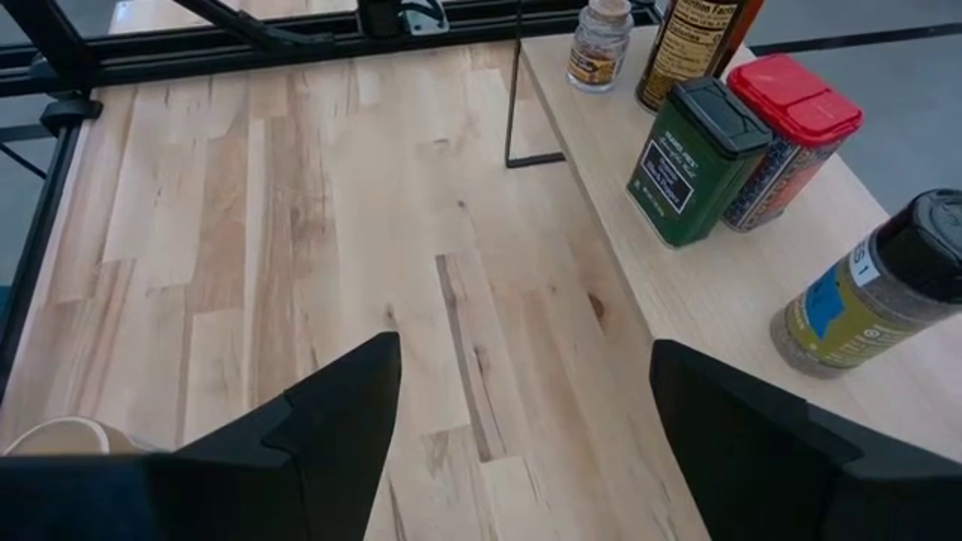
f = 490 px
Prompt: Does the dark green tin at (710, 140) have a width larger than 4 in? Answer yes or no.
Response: No.

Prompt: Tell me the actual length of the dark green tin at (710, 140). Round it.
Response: About 3 in.

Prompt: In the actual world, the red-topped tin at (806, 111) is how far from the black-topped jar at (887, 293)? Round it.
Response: About 4 in.

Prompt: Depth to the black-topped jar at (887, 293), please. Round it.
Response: About 8 in.

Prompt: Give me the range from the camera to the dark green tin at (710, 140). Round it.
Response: About 10 in.

